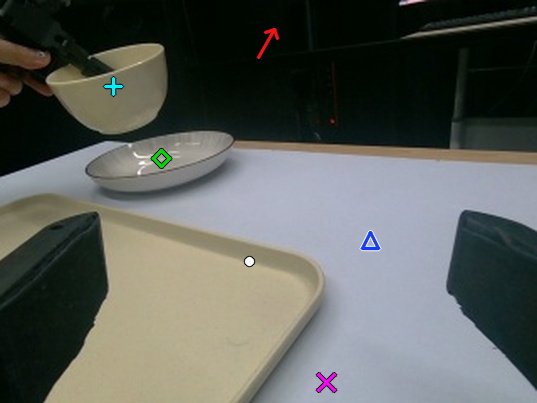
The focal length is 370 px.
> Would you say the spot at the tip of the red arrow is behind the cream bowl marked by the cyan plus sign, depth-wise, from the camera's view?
yes
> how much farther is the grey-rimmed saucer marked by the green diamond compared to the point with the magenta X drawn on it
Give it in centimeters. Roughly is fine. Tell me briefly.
It's 34 cm deeper.
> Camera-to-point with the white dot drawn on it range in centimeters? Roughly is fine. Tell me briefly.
Somewhere near 24 cm.
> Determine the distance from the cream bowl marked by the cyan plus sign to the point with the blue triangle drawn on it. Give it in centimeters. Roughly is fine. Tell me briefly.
Roughly 27 cm.
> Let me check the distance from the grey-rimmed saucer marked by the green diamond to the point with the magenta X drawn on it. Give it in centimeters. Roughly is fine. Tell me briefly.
Close to 41 cm.
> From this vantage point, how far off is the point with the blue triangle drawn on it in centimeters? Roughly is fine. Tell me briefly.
That's 26 cm.
